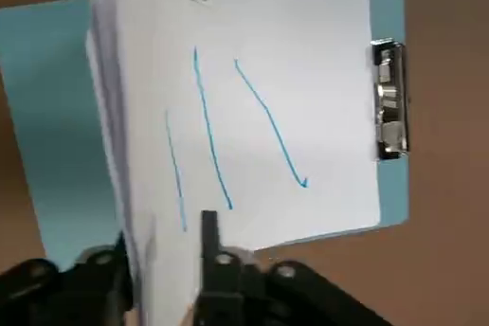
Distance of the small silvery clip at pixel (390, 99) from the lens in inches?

It's roughly 11.7 inches from the lens.

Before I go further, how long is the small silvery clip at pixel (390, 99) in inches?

Around 3.9 inches, longest side.

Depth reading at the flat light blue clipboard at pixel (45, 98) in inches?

About 10.8 inches.

